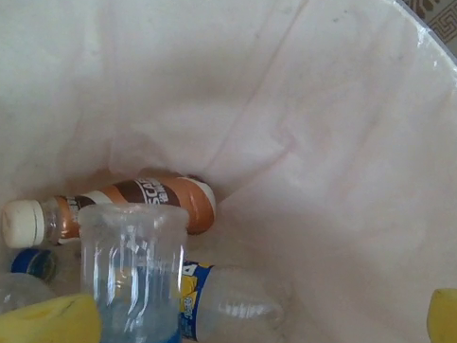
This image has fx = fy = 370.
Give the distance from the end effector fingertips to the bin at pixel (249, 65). 137 mm
